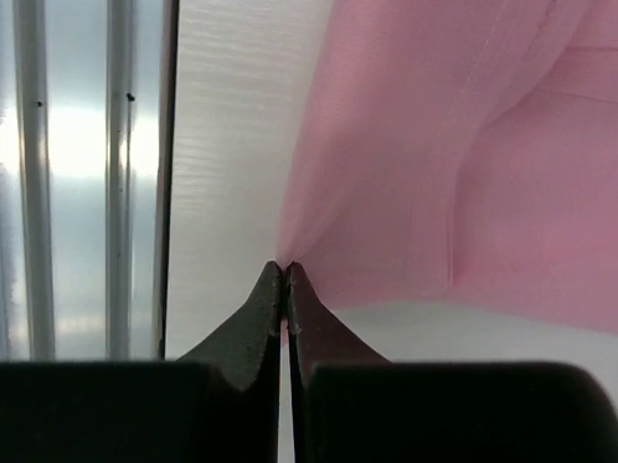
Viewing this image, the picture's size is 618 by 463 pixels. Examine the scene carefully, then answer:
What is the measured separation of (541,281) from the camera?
0.646 ft

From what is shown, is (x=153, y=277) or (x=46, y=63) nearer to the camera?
(x=46, y=63)

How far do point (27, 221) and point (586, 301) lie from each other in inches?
8.71

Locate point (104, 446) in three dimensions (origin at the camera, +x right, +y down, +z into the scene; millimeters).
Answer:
(-13, 14, 31)

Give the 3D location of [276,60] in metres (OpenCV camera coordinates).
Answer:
(-0.011, -0.059, 0.164)

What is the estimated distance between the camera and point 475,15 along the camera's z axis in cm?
16.0

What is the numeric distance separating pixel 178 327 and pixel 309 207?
0.236 feet

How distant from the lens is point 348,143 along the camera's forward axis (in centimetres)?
17.3

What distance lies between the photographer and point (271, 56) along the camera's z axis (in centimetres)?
16.3

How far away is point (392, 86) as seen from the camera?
167 mm

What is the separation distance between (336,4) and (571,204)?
0.11m

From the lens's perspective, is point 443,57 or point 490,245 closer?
point 443,57

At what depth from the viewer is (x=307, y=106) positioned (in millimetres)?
169

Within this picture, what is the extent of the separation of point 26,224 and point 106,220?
2.9 centimetres

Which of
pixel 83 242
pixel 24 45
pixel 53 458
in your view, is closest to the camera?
pixel 53 458

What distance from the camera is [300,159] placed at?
17.5cm

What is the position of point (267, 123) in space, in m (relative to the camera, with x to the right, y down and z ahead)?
(-0.015, -0.038, 0.171)

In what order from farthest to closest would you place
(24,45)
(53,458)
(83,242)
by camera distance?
(83,242) → (24,45) → (53,458)

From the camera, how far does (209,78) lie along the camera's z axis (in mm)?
164

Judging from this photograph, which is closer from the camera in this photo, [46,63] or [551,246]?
[46,63]

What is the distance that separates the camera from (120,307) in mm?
188

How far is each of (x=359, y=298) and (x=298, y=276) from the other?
63mm

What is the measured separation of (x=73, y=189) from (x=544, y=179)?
172 millimetres
